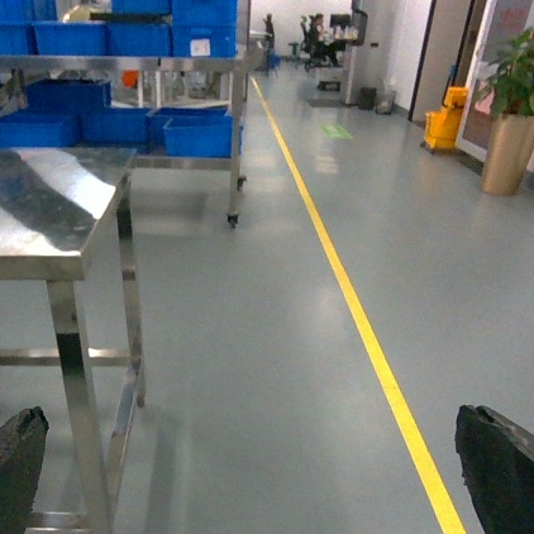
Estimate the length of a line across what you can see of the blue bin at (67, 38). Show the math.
Real size ≈ 35.0 cm
Opposite edges: (36, 38), (105, 38)
Size in pixels = 105 − 36 = 69 px
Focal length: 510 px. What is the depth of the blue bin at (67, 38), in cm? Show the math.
Depth = focal length × real size / size in pixels = 510 × 35.0 / 69 = 258.7 cm
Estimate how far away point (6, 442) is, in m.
0.085
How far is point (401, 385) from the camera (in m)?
1.705
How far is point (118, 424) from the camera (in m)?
1.243
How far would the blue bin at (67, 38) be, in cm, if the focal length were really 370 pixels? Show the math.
Depth = focal length × real size / size in pixels = 370 × 35.0 / 69 = 187.7 cm
